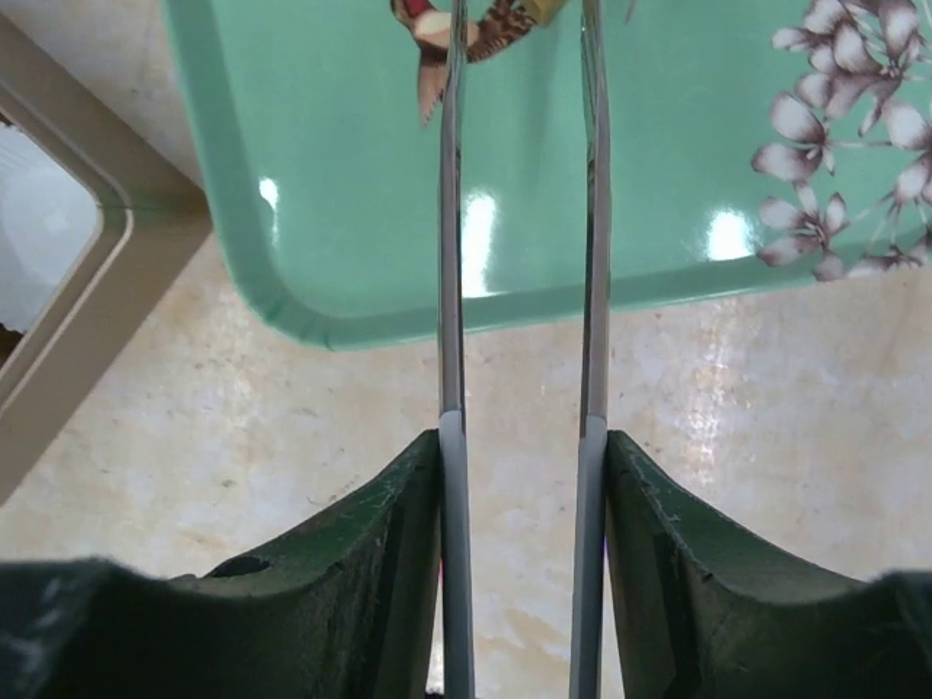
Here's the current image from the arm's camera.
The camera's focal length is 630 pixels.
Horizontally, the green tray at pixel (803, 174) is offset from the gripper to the right.
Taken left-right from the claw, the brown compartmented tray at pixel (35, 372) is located 188 millimeters to the left.
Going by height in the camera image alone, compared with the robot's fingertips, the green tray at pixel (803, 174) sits higher.
